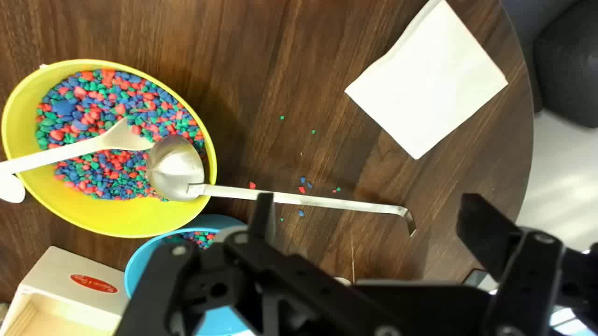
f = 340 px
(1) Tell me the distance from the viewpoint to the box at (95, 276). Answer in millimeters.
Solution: It's 425 millimeters away.
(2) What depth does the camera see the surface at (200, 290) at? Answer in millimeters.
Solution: That's 109 millimeters.
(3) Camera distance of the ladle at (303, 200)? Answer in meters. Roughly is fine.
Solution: It's roughly 0.37 meters from the lens.
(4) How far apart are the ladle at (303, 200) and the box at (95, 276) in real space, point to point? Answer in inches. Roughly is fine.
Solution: It comes to 11 inches.
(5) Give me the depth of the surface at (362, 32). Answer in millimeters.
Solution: Looks like 325 millimeters.
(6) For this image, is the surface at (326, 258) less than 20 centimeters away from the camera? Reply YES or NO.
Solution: NO
